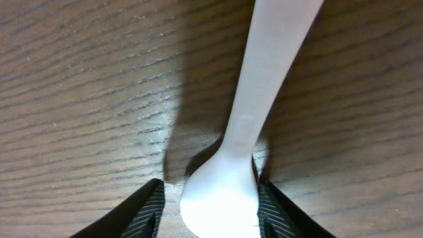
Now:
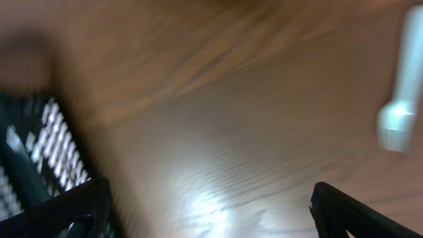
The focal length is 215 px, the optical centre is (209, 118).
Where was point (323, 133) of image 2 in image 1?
[301, 142]
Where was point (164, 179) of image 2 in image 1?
out of view
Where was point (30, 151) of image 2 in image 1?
out of view
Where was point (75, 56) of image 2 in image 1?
out of view
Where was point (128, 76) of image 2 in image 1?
out of view
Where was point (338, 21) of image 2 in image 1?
out of view
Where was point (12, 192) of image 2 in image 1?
out of view
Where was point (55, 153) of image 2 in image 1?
out of view
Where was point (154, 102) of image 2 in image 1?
out of view
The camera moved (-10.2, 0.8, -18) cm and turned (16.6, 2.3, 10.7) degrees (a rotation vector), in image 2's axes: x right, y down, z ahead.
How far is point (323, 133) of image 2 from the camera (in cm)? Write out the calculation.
In image 1: (301, 142)
Lens distortion: small
With the camera's turn undone = (301, 142) rotated by (-16.6, -2.3, -10.7) degrees = (306, 189)
Disparity in y = 189 - 133 = 56 px
Pixels from centre = 189 - 118 = 71 px
Depth = (focal length * move down - pixels from centre * move ahead) / disparity = (215 * 0.8 - 71 * (-18)) / 56 = (172 - (-1278)) / 56 = 1450 / 56 = 25.9 cm
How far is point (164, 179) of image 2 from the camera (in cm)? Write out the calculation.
In image 1: out of view, so can't triangulate
Estimated depth ≈ 28.4 cm
